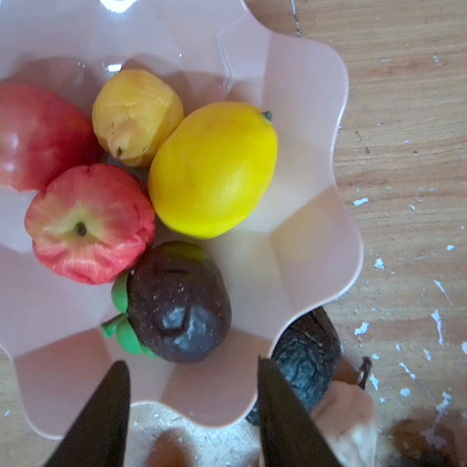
measured fingertip distance to the lemon @ x=212, y=167 (cm):
9
measured fingertip distance to the red fruit @ x=89, y=219 (cm):
9
measured fingertip distance to the fruit bowl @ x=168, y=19 (cm):
18
